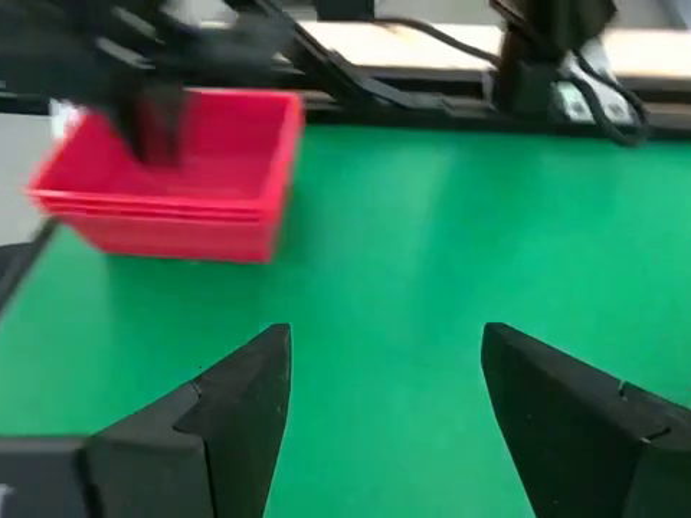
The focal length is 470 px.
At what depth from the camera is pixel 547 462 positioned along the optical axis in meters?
0.078

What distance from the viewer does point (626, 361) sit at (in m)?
0.280

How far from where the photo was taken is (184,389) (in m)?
0.070

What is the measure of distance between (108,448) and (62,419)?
30.2 centimetres

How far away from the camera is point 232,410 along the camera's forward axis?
0.064 m

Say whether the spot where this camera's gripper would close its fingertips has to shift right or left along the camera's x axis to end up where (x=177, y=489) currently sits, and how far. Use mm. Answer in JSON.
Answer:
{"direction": "left", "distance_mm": 28}

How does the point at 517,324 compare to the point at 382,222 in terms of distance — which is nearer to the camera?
the point at 517,324

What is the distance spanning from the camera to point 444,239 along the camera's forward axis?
1.141ft

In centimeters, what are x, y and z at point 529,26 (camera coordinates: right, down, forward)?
(13.3, -16.8, 33.4)

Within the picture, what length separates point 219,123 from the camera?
0.370 meters

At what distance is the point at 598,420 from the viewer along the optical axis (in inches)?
2.54

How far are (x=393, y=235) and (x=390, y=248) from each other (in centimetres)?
1.3

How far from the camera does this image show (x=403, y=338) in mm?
300

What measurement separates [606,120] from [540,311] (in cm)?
19.2

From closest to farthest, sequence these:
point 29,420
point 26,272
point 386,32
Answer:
point 29,420 → point 26,272 → point 386,32

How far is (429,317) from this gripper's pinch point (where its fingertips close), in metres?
0.205

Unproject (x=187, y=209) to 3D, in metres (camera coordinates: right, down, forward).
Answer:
(-0.097, -0.031, 0.283)

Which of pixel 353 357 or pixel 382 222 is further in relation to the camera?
pixel 382 222

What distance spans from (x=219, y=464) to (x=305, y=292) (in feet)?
0.875

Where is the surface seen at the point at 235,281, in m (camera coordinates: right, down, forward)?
(-0.080, 0.016, 0.338)

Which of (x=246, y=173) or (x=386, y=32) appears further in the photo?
(x=386, y=32)

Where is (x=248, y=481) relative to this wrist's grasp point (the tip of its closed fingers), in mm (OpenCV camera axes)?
(-25, 16, -36)

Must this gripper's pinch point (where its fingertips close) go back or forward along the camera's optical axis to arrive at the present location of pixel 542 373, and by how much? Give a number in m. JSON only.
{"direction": "back", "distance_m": 0.031}

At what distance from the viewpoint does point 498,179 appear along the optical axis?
1.257 feet

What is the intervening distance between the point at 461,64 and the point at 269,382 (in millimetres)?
440

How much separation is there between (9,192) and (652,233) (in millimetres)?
1717

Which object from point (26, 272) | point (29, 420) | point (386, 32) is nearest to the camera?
point (29, 420)
